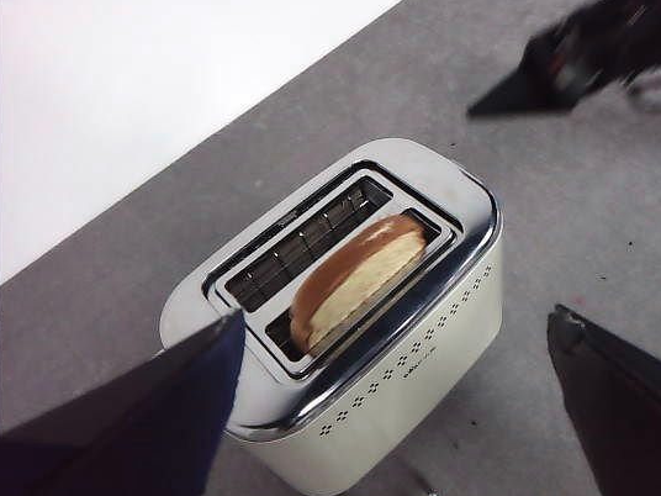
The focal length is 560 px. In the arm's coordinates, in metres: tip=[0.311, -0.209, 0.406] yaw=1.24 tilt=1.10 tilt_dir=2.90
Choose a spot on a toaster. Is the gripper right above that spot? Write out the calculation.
Toaster: pixel (401, 374)
Going straight down, the gripper lands: below the picture
Offset right in the picture ≈ -0.041 m
Offset up in the picture ≈ 0.113 m
Picture right, in the arm's axes = (cos(yaw), sin(yaw)) = (cos(1.24), sin(1.24)) = (0.325, 0.946)
Picture up, in the arm's axes = (-sin(yaw), cos(yaw)) = (-0.946, 0.325)
Move = offset right × picture right + offset up × picture up = -0.041 × (0.325, 0.946) + 0.113 × (-0.946, 0.325) = (-0.120, -0.002) m
New position = tip + move = (0.311, -0.209) + (-0.120, -0.002) = (0.191, -0.211) m
Length of the move = √((-0.120)² + (-0.002)²) = 0.120 m
Lined up (within 0.02 m)? 0.120 ≥ 0.02, so no
